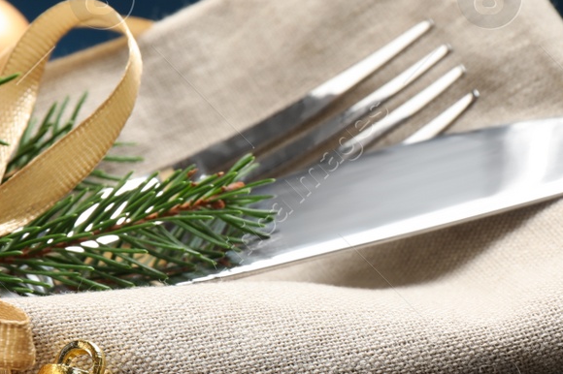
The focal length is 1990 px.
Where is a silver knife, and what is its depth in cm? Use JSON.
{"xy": [464, 180], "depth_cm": 35.9}
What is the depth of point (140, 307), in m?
0.331
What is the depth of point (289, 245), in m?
0.354
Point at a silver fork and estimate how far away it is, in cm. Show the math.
Pixel: (323, 98)
Opposite edges: (174, 166), (463, 67)
Apparent size = √((463 − 174)² + (166 − 67)²) = 305 px
Real size ≈ 5.9 cm
Distance from the camera = focal length × real size / apparent size = 1990 × 5.9 / 305 = 38.5 cm
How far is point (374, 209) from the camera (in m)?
0.356
